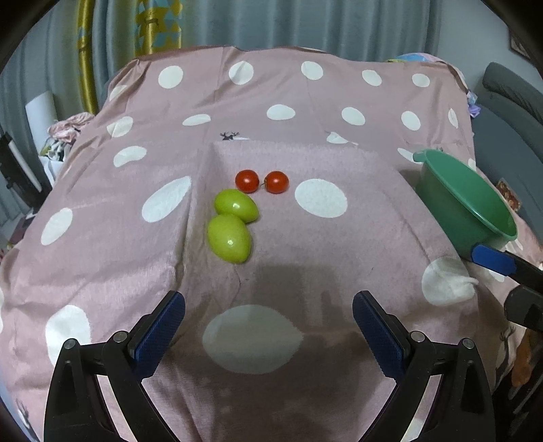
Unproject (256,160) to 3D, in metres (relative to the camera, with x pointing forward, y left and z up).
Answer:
(0.281, 0.019, 0.100)

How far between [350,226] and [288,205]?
7.6cm

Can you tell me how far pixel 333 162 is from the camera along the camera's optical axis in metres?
0.29

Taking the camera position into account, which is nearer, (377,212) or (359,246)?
(359,246)

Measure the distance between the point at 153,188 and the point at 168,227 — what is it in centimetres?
10.1

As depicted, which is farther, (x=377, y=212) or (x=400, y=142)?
(x=400, y=142)

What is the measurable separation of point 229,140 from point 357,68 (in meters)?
0.53

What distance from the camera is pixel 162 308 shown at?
8.5cm

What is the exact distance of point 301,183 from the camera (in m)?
0.27

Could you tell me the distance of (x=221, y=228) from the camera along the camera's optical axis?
0.17 metres

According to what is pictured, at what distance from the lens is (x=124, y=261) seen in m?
0.16

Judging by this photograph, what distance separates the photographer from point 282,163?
11.21 inches

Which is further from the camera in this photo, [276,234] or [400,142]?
[400,142]

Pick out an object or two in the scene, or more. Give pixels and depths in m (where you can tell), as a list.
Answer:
- pink dotted cloth (339, 258): 0.195 m
- grey sofa (509, 102)
- green bowl (465, 201)

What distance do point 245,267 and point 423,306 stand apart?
0.18m

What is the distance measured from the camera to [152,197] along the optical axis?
0.728ft

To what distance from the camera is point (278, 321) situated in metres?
0.15

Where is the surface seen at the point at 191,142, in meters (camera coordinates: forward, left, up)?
(0.341, 0.145, 0.165)
